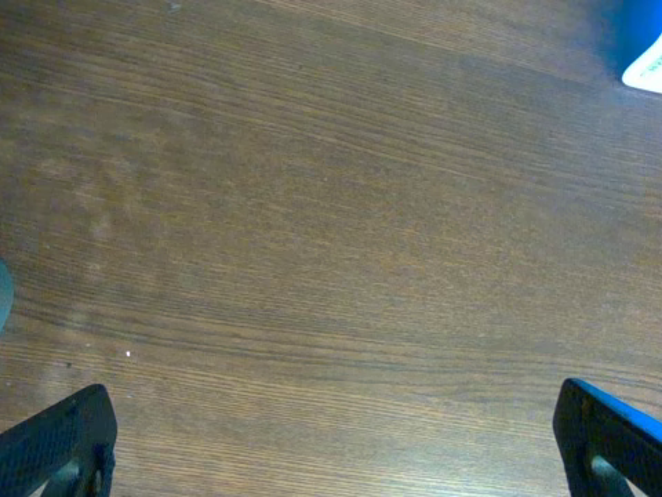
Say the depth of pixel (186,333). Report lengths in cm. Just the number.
30.8
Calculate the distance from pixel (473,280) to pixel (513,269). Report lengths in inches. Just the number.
1.4
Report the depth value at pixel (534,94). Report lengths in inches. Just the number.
14.7
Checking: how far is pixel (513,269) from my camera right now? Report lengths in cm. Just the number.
34.7
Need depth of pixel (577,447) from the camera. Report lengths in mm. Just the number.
87
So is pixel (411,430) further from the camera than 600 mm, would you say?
No
